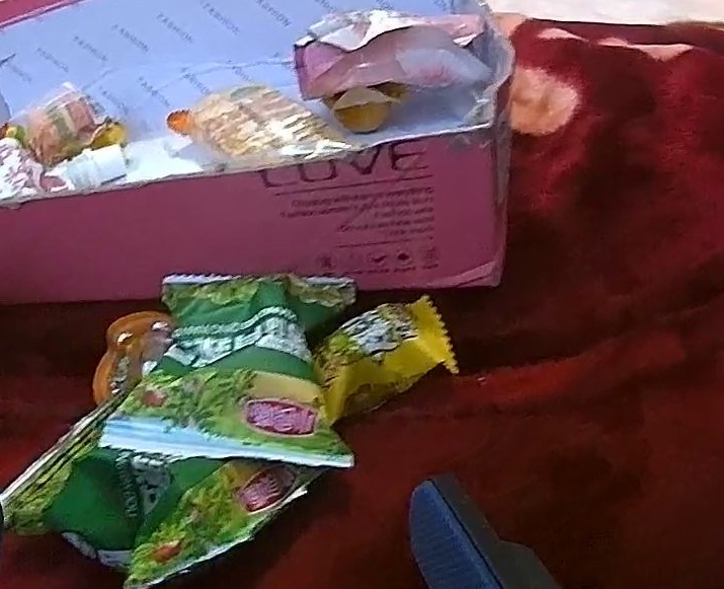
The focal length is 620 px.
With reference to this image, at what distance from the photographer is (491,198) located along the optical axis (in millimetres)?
169

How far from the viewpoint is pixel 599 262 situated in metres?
0.182

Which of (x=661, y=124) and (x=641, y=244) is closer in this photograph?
(x=641, y=244)

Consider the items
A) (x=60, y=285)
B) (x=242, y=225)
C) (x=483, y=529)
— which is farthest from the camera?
(x=60, y=285)

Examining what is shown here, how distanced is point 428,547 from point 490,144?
0.101 meters

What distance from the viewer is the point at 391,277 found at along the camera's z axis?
7.36 inches

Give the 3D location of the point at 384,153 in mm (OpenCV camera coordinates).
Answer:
(7, -36, 159)

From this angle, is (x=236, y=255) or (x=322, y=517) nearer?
(x=322, y=517)

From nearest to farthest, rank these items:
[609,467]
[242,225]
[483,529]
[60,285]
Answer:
[483,529] → [609,467] → [242,225] → [60,285]

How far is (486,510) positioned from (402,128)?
173mm

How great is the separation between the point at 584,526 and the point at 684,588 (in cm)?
2.7

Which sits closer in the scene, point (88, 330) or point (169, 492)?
point (169, 492)

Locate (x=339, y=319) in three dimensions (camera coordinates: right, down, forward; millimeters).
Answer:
(-7, 7, 184)

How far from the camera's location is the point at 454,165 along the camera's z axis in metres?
0.162

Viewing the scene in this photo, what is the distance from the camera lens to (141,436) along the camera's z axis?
138 millimetres

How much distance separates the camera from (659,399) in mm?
134

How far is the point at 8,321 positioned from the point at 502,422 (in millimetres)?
182

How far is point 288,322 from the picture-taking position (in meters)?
0.158

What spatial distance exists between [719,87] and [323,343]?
0.173 meters

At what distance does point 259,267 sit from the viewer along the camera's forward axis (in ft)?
0.615

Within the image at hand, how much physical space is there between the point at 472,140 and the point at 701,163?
0.085 metres

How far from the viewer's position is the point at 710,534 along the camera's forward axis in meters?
0.103

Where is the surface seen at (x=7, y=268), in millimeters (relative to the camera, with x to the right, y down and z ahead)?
(-126, -10, 198)
